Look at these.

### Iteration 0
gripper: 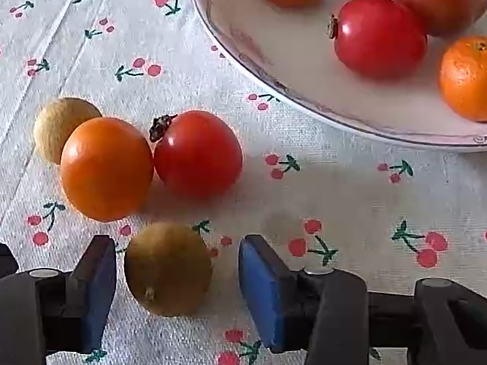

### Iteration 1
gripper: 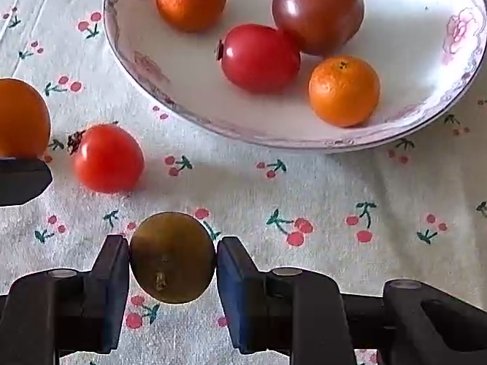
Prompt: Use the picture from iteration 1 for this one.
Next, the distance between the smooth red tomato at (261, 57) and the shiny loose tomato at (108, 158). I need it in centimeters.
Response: 7.5

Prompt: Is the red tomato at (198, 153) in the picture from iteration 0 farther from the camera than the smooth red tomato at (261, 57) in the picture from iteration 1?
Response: no

